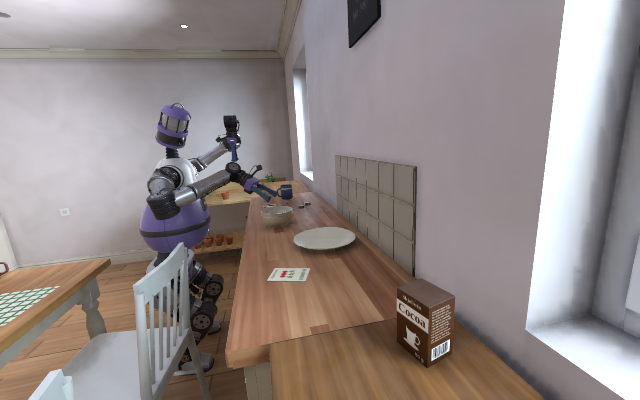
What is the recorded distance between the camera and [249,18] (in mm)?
2221

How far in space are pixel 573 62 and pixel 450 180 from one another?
257 mm

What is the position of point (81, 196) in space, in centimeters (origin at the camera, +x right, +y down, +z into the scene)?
(-263.9, -3.9, 298.4)

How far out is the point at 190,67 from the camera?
2.96 m

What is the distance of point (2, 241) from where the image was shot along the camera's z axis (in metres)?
2.85

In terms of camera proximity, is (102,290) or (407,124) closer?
(407,124)

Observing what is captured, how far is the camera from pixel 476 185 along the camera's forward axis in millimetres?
488

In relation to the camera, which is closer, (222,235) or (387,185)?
(387,185)

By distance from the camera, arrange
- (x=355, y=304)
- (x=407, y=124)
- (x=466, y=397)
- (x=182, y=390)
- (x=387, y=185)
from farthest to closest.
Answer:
(x=182, y=390), (x=387, y=185), (x=407, y=124), (x=355, y=304), (x=466, y=397)

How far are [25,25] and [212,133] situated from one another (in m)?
1.59

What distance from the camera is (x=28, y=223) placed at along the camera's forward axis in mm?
2928

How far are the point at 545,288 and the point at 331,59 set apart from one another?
1228 mm

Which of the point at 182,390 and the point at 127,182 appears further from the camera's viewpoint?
the point at 127,182

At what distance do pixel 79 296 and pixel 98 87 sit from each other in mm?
2550

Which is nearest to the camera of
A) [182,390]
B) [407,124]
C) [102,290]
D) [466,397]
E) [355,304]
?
[466,397]

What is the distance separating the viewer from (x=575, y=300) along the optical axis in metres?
0.43

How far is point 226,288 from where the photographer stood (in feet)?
8.19

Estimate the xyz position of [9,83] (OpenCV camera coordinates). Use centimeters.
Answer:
(-306.3, -114.9, 266.0)

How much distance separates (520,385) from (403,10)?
78.5 cm

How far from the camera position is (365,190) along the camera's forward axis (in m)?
1.00

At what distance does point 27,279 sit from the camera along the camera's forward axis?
122.0cm

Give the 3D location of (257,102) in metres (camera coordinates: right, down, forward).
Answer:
(-0.736, -1.149, 3.177)

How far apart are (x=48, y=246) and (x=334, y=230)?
11.986 ft
